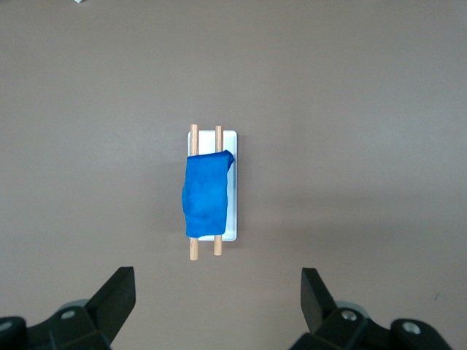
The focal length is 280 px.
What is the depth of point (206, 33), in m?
0.615
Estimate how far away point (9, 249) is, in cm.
64.9
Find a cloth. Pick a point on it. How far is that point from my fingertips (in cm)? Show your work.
Where the fingertips would meet: at (218, 285), depth ≈ 16.4 cm
Cloth: at (205, 187), depth ≈ 48.3 cm
Forward = object depth - fingertip depth = 48.3 - 16.4 = 31.9 cm
Right of the fingertips ≈ -4.1 cm
Down from the fingertips ≈ -4.6 cm
Distance = sqrt(forward^2 + right^2 + down^2) = sqrt(31.9^2 + (-4.1)^2 + (-4.6)^2) = 32.5 cm
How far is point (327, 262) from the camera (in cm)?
63.0
